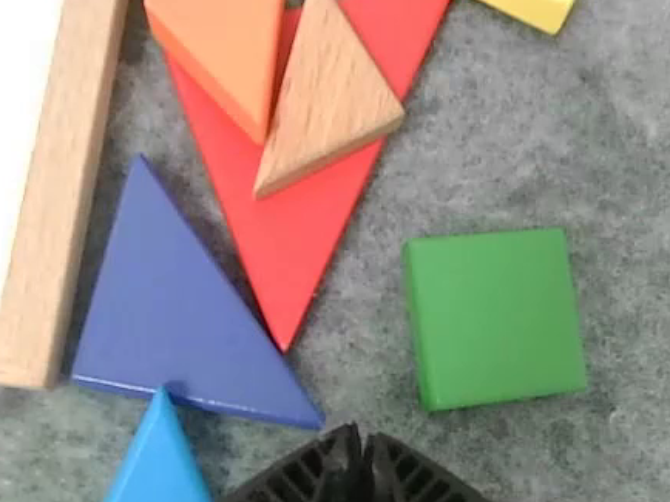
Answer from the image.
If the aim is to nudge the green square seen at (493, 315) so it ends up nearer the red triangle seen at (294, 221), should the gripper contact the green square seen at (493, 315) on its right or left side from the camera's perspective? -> right
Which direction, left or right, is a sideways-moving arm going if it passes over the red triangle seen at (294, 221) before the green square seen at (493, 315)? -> right
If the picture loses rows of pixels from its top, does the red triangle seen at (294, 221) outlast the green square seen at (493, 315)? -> no
